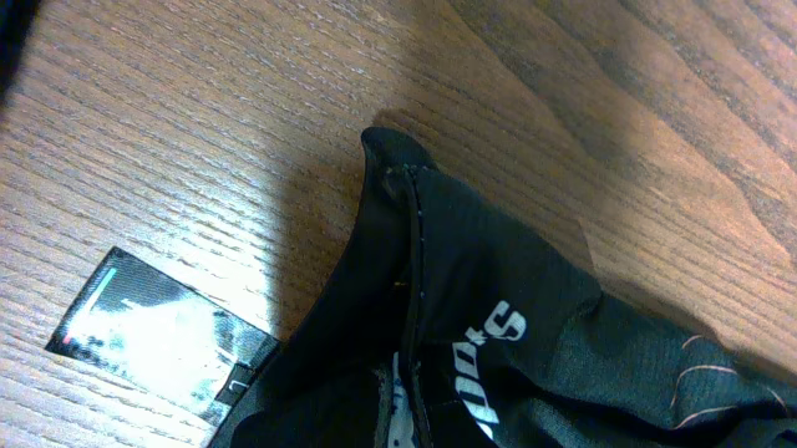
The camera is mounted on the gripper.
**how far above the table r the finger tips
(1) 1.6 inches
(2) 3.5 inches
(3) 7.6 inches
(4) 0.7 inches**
4

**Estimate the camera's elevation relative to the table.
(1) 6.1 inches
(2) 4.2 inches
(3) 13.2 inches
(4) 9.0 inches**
2

